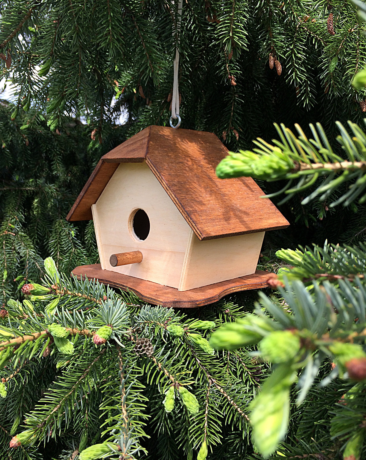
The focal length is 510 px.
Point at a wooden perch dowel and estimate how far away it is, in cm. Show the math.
Position in the image: (126, 258)
Endpoints: (109, 261), (142, 255)
Apparent size = √((142 − 109)² + (261 − 255)²) = 34 px
True size ≈ 3.3 cm
Depth = focal length × true size ÷ apparent size = 510 × 3.3 ÷ 34 = 49.5 cm
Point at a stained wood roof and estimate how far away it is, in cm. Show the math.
Position in the image: (187, 183)
Endpoints: (103, 157), (287, 221)
Apparent size = √((287 − 103)² + (221 − 157)²) = 195 px
True size ≈ 19.6 cm
Depth = focal length × true size ÷ apparent size = 510 × 19.6 ÷ 195 = 51.3 cm
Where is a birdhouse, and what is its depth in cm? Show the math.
Position in the image: (175, 220)
Endpoints: (89, 179), (267, 273)
Apparent size = √((267 − 89)² + (273 − 179)²) = 201 px
True size ≈ 20.4 cm
Depth = focal length × true size ÷ apparent size = 510 × 20.4 ÷ 201 = 51.8 cm
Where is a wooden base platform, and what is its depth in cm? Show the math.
Position in the image: (172, 292)
Endpoints: (71, 272), (265, 287)
Apparent size = √((265 − 71)² + (287 − 272)²) = 195 px
True size ≈ 18.8 cm
Depth = focal length × true size ÷ apparent size = 510 × 18.8 ÷ 195 = 49.2 cm
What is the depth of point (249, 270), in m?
0.54
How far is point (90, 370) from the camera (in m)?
0.39
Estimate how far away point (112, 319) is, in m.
0.38
